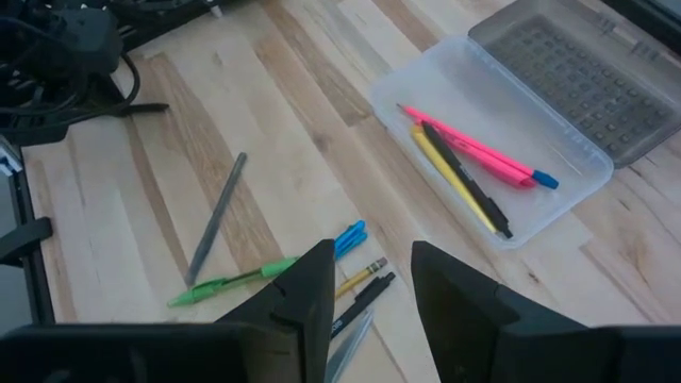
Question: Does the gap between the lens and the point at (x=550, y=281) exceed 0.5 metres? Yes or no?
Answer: No

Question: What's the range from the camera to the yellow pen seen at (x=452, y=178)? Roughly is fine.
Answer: 35 centimetres

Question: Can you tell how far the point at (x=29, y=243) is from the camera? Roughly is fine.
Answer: 38 centimetres

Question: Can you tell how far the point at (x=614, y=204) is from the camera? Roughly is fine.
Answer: 33 centimetres

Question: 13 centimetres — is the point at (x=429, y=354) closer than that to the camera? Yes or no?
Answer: No

